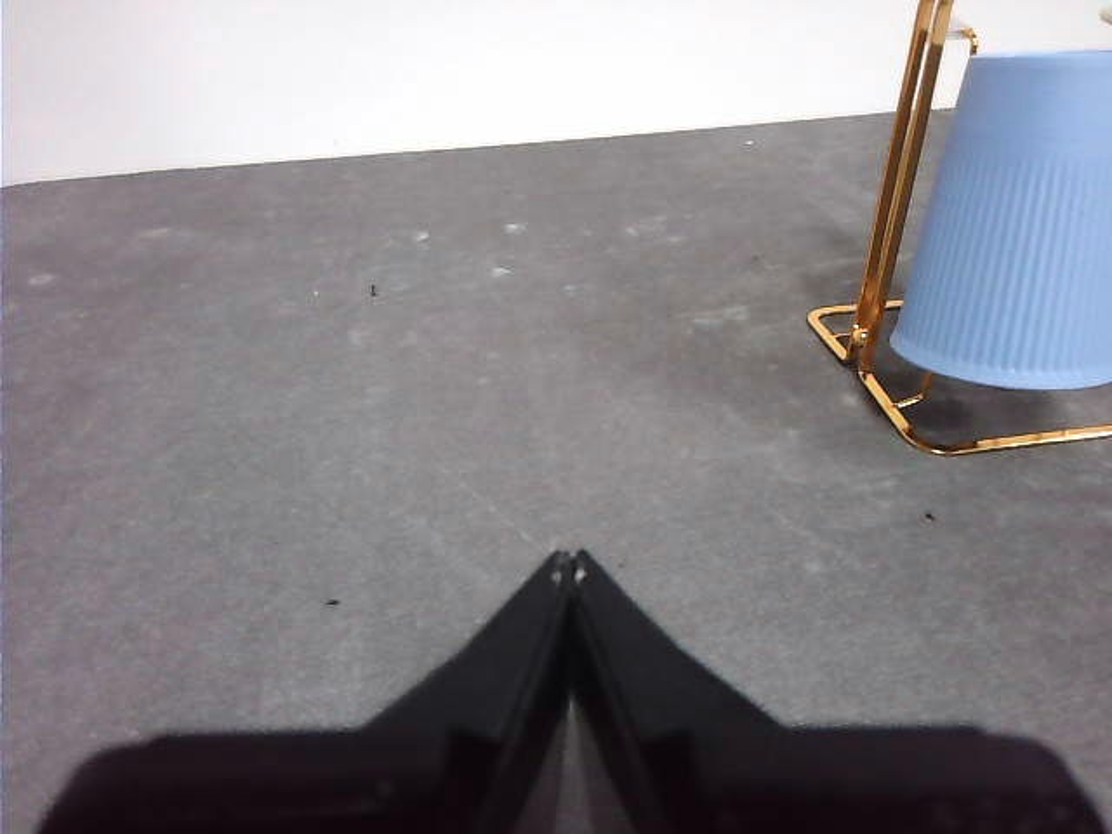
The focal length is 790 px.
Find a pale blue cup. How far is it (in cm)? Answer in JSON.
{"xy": [1010, 287], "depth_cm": 27.1}
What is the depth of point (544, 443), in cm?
34.0
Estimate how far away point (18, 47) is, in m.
0.594
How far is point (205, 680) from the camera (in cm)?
24.5
